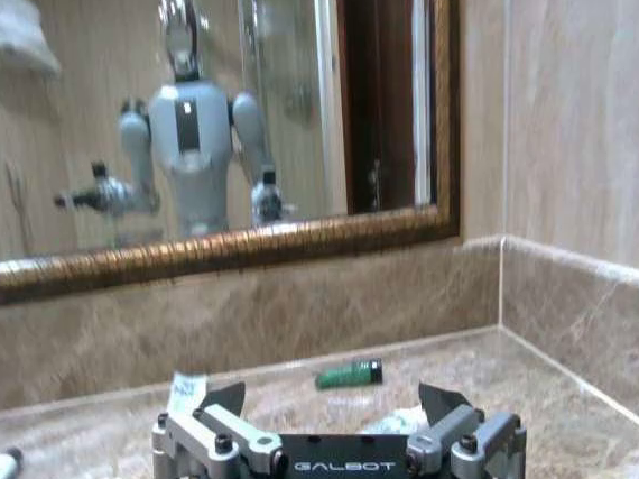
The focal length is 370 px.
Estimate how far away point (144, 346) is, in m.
0.59
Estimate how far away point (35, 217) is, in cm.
240.9
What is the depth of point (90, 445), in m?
0.48
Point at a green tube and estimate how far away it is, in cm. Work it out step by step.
Pixel: (349, 375)
Edges: (317, 378), (381, 371)
Size in pixels = √((381 - 317)² + (378 - 371)²) = 64 px
Physical size ≈ 9.7 cm
Distance from the camera = focal length · physical size / size in pixels = 370 · 9.7 / 64 = 56.1 cm
